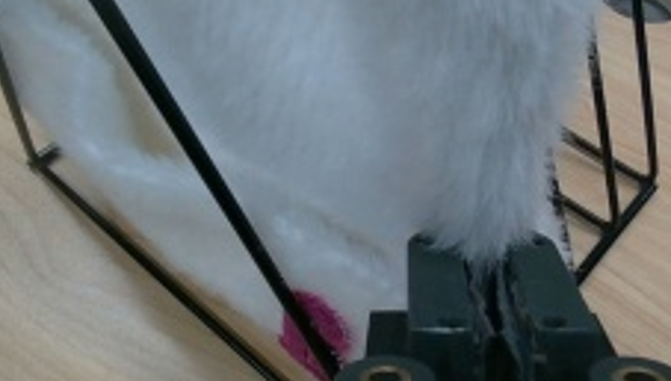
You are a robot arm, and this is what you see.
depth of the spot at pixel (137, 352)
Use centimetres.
21.8 centimetres

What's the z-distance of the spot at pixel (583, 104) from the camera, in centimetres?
27.9 centimetres

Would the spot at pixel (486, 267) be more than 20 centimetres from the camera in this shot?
no

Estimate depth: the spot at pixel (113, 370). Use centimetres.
21.5 centimetres

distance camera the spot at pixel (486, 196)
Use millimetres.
94 millimetres

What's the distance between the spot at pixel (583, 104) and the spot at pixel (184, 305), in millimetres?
188 millimetres

